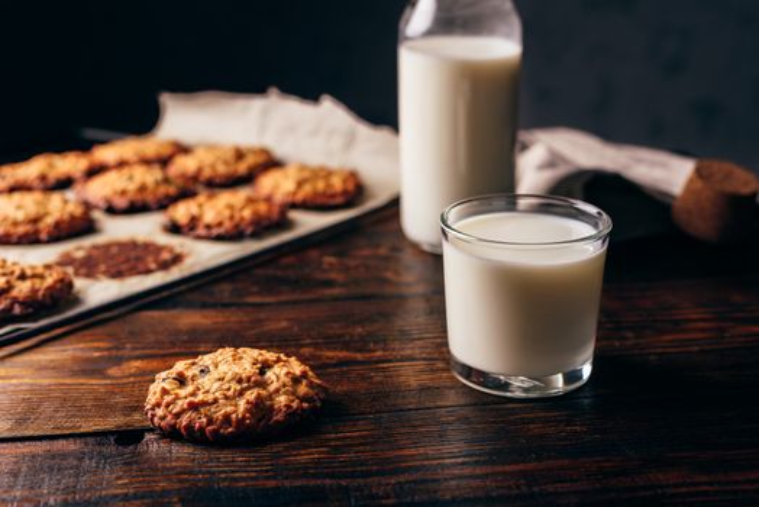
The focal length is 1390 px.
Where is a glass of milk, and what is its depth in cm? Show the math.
Pixel: (523, 291)
Edges: (520, 397), (525, 194)
Size in pixels = √((525 − 520)² + (397 − 194)²) = 203 px
Actual size ≈ 9.4 cm
Depth = focal length × actual size ÷ size in pixels = 1390 × 9.4 ÷ 203 = 64.4 cm
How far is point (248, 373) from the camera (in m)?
0.634
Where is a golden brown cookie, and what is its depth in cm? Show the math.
Pixel: (232, 396)
Edges: (145, 404), (325, 386)
Size in pixels = √((325 − 145)² + (404 − 386)²) = 181 px
Actual size ≈ 8.1 cm
Depth = focal length × actual size ÷ size in pixels = 1390 × 8.1 ÷ 181 = 62.2 cm
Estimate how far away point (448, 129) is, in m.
0.826
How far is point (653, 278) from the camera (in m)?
0.797
